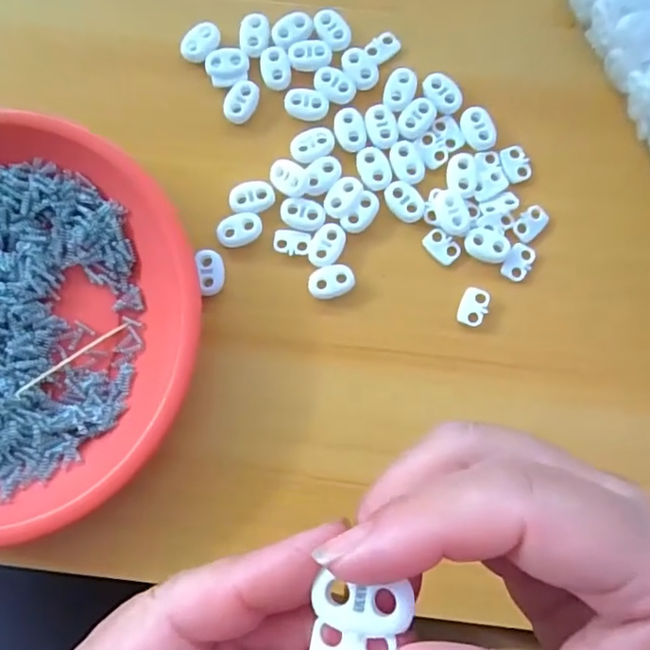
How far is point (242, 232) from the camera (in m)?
0.277
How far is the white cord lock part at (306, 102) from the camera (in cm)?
28.4
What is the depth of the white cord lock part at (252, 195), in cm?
27.8
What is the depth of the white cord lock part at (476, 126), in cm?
28.2
